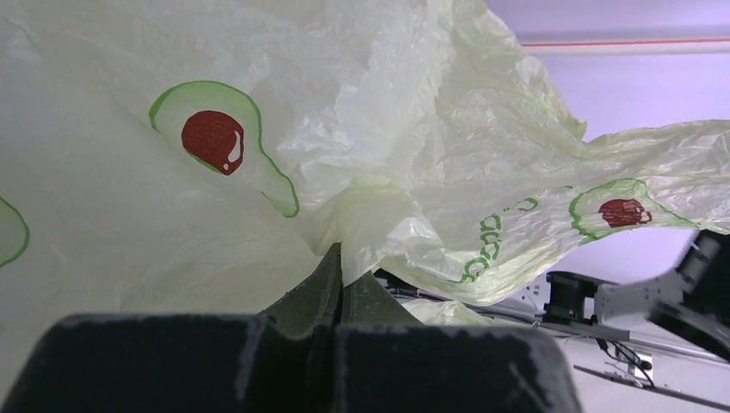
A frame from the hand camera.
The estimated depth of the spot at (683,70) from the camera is 65 centimeters.
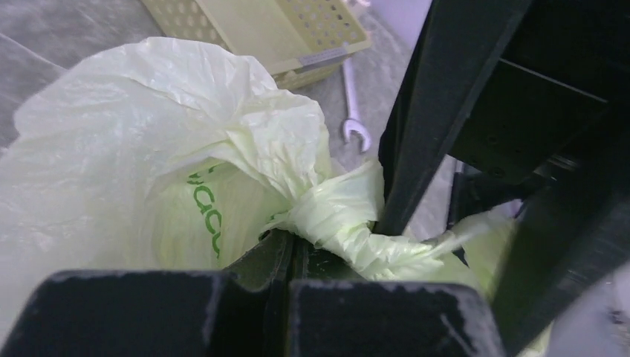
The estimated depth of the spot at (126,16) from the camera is 32 centimeters.
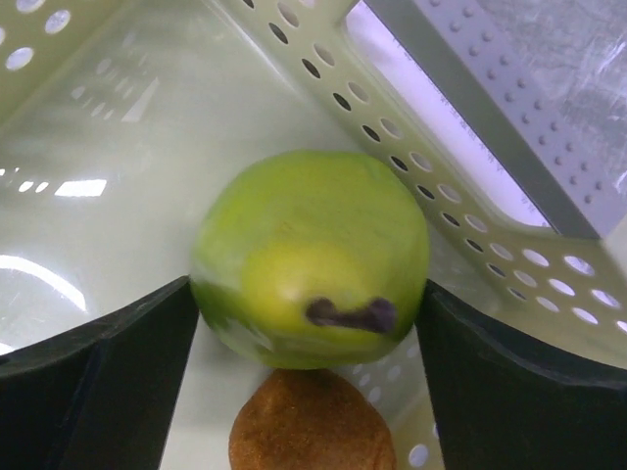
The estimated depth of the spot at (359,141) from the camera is 16 centimeters.
